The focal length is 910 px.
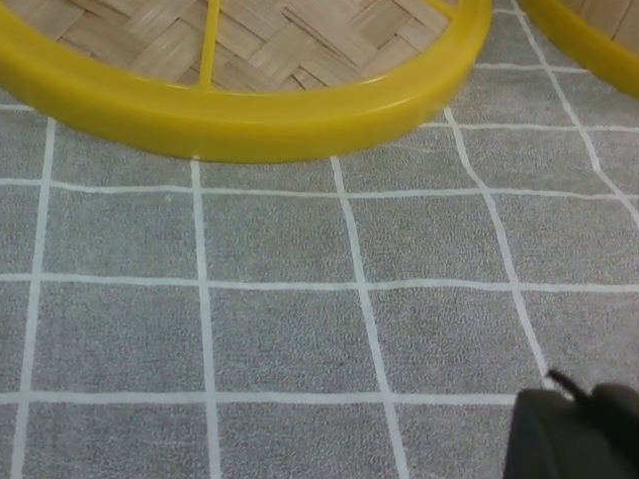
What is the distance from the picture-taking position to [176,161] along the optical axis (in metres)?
0.297

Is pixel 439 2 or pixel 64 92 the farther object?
pixel 439 2

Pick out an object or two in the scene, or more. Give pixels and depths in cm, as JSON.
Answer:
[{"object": "lid", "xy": [215, 1], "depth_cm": 31.2}]

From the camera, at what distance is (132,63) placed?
29.5 centimetres

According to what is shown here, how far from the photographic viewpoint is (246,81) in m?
0.301

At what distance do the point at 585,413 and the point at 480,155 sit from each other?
226 mm

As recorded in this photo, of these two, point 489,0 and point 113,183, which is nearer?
point 113,183

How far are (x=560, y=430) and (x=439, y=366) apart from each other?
0.154 m

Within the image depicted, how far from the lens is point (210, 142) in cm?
29.3

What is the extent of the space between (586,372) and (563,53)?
0.542ft

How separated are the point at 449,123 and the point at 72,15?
140 mm

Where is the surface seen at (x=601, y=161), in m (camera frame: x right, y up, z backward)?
(0.100, 0.028, -0.341)

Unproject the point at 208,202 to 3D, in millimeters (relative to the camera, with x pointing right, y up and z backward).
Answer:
(-35, 12, -286)

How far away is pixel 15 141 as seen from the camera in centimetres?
28.7

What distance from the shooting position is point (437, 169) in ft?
1.047

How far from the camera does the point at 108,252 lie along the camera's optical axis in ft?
0.865

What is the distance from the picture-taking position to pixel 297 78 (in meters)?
0.308
